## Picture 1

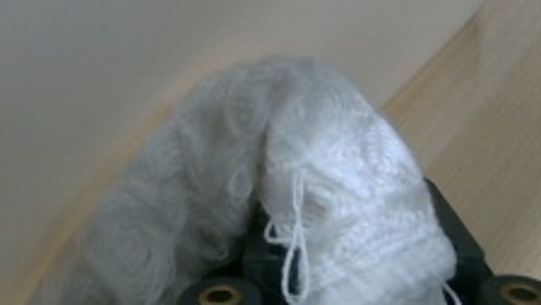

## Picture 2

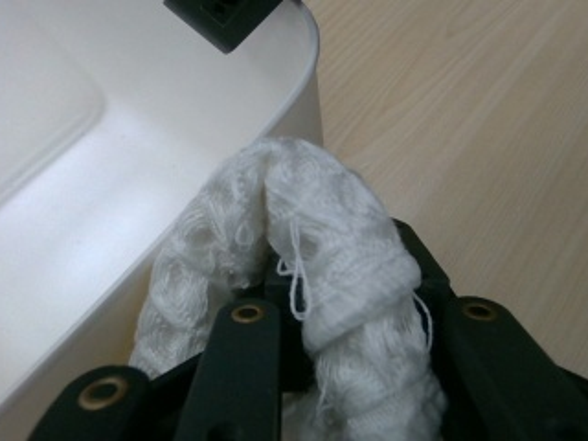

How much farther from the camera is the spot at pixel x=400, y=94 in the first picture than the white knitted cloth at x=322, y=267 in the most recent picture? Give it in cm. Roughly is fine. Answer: 9 cm
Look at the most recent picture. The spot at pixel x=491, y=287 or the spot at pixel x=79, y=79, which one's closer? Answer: the spot at pixel x=491, y=287
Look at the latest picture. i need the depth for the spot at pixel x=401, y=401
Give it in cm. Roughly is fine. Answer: approximately 6 cm
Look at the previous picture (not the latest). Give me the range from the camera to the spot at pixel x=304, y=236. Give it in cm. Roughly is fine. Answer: approximately 8 cm
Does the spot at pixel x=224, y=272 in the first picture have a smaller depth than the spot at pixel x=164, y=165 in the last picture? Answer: yes
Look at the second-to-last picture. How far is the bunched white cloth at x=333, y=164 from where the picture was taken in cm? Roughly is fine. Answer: approximately 8 cm
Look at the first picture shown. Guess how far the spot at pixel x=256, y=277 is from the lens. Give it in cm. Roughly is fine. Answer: approximately 8 cm
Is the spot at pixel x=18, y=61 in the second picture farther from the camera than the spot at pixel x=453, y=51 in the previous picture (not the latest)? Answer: yes
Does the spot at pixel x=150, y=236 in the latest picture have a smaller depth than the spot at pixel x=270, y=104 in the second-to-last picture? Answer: no
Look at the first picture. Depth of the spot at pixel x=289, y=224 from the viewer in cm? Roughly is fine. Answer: approximately 8 cm
